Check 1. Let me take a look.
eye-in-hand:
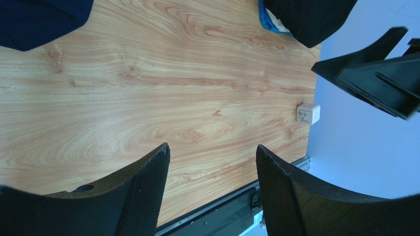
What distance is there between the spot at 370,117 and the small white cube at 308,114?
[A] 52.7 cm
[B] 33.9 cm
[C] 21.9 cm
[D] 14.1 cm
C
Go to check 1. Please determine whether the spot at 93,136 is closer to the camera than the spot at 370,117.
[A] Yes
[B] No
A
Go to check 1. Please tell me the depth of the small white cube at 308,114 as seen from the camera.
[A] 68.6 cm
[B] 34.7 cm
A
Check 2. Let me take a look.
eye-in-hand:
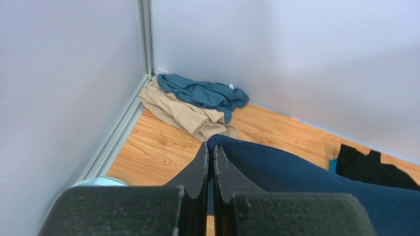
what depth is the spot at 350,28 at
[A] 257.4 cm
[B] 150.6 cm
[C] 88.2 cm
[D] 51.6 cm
D
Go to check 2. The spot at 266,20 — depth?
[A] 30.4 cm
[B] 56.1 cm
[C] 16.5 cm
B
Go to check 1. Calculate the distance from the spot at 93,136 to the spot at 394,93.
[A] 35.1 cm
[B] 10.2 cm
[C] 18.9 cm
A
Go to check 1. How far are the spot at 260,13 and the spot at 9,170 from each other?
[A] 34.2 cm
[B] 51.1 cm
B
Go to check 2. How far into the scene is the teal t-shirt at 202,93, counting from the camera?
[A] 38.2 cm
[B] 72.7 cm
B
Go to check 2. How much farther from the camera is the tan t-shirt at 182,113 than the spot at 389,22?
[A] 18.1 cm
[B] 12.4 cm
A
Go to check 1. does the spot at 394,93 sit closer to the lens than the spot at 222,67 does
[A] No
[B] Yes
B
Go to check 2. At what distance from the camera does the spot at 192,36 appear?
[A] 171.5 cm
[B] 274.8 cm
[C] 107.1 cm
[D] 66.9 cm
D
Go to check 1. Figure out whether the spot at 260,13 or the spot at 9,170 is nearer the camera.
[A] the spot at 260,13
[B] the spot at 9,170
B
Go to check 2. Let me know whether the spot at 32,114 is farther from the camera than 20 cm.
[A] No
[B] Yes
B
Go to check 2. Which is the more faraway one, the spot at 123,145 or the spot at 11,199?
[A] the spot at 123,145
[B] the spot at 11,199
A
